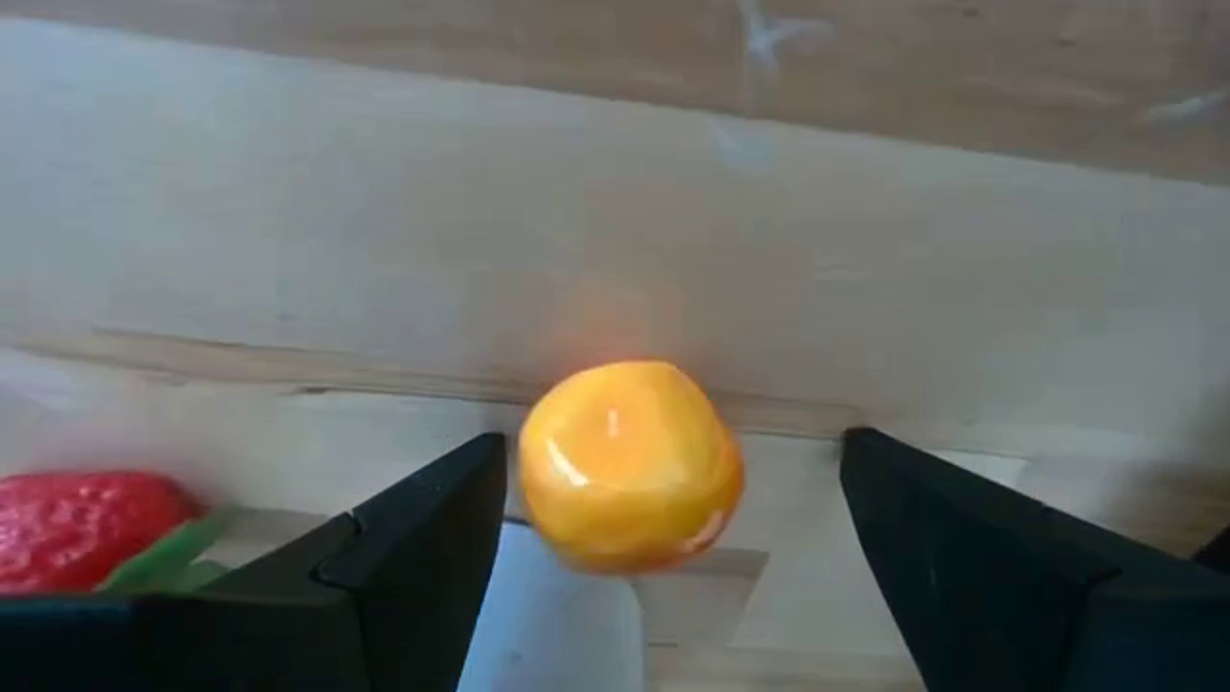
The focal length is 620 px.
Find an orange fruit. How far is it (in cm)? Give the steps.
Pixel: (629, 464)
Opposite edges: (523, 491), (738, 443)
Apparent size = √((738 − 523)² + (491 − 443)²) = 220 px
Actual size ≈ 3.0 cm
Depth = focal length × actual size ÷ apparent size = 620 × 3.0 ÷ 220 = 8.5 cm
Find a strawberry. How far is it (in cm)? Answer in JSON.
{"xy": [81, 527], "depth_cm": 9.9}
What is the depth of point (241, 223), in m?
0.085
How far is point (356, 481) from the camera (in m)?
0.122
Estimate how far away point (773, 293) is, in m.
0.091
